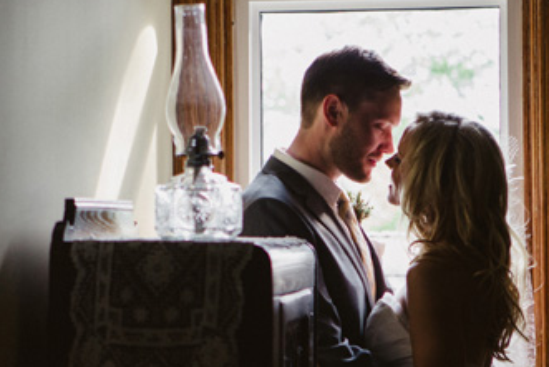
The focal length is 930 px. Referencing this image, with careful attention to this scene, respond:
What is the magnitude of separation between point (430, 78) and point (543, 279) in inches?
34.1

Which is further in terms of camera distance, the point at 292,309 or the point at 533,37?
the point at 533,37

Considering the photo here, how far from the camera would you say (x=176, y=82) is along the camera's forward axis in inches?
78.3

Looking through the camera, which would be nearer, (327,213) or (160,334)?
(160,334)

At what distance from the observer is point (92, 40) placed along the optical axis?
214 cm

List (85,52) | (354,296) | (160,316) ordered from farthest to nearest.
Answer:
(354,296), (85,52), (160,316)

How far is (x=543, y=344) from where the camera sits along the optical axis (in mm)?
3471

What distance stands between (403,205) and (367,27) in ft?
5.11

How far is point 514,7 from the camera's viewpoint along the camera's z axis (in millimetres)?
3645

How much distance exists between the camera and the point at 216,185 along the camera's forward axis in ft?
6.08

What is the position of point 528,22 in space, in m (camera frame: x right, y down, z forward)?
(0.96, -0.61, 3.60)

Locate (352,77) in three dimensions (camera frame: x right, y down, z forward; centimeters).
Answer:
(23, -31, 278)

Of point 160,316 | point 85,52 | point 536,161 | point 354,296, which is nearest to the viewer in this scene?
point 160,316

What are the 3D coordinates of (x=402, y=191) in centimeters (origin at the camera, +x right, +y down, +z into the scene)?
(31, 2, 234)

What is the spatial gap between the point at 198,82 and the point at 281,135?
175 cm

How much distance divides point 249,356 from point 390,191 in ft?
3.92

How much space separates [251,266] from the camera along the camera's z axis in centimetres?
156

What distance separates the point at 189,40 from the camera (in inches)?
78.8

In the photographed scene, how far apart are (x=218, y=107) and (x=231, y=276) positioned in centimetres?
53

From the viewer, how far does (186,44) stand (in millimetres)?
2002

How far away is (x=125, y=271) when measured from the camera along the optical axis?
62.1 inches

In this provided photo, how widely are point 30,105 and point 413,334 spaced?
41.1 inches
